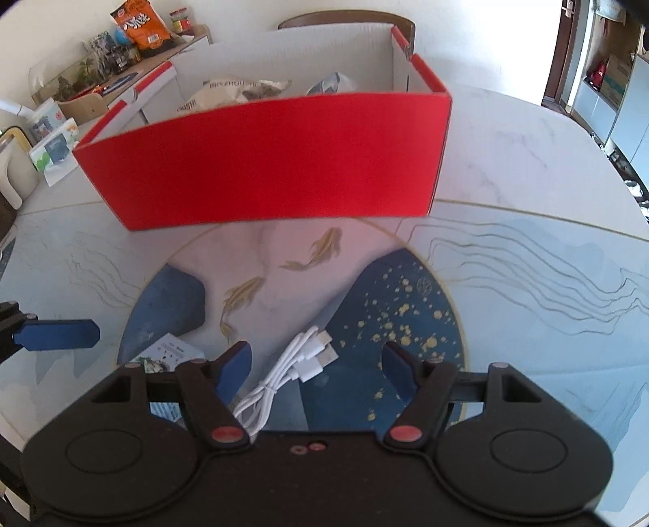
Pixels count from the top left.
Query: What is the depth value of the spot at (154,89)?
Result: The spot at (154,89) sits about 10.1 inches away.
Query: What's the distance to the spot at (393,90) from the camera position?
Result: I'd say 12.2 inches.
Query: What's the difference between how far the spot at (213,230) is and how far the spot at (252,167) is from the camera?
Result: 2.1 inches behind.
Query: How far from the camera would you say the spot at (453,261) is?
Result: I'd estimate 8.0 inches.
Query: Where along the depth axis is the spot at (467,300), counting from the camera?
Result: Around 7.4 inches.
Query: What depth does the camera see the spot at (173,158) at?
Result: It's about 7.1 inches away.
